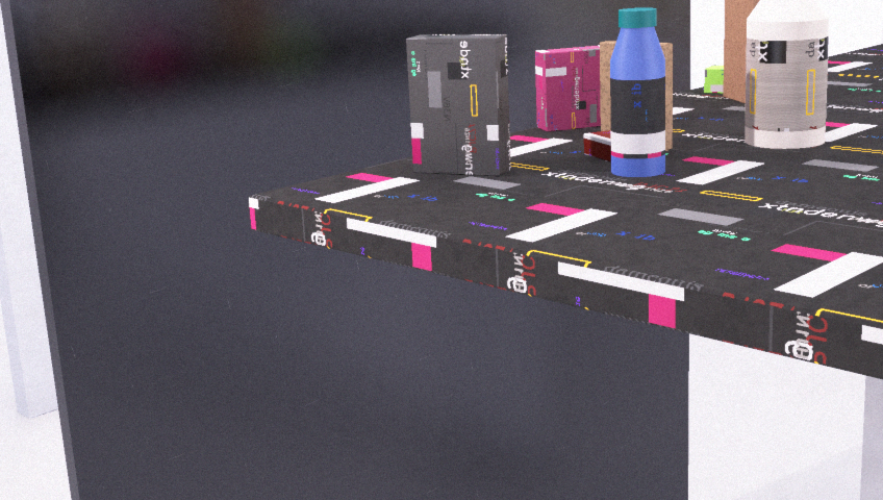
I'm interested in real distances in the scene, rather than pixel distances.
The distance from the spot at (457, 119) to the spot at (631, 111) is 14.4 cm.
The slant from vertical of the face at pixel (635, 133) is 0°.
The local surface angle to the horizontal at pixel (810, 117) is 90°.
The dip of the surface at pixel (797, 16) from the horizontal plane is 56°.
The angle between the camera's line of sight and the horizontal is 16°.
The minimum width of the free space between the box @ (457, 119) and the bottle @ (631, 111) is 8.5 cm.
